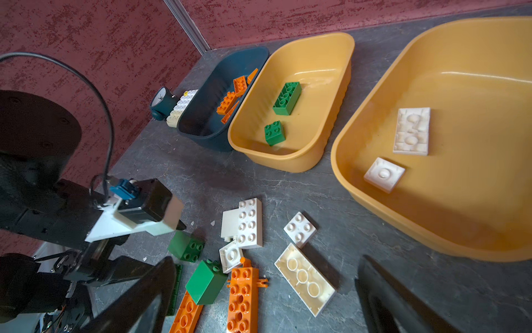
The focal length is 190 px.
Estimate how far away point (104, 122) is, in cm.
61.5
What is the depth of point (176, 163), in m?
0.46
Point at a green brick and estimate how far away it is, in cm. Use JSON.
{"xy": [206, 283], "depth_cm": 24.4}
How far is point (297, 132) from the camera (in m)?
0.34
